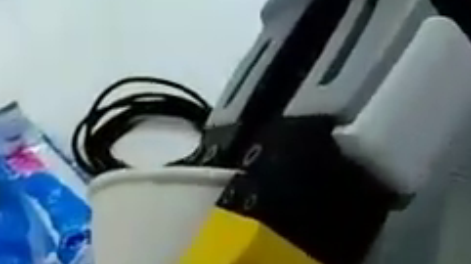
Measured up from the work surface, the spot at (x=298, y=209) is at 15 cm.
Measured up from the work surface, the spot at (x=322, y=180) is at 16 cm.
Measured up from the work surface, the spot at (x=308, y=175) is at 16 cm.
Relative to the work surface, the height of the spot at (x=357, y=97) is 17 cm.
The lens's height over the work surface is 21 cm.
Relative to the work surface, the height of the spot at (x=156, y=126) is 0 cm.
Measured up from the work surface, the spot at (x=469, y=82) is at 17 cm.
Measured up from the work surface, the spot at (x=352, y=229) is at 15 cm.
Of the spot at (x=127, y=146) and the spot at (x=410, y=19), the spot at (x=127, y=146) is lower.
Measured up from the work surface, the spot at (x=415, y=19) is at 18 cm.
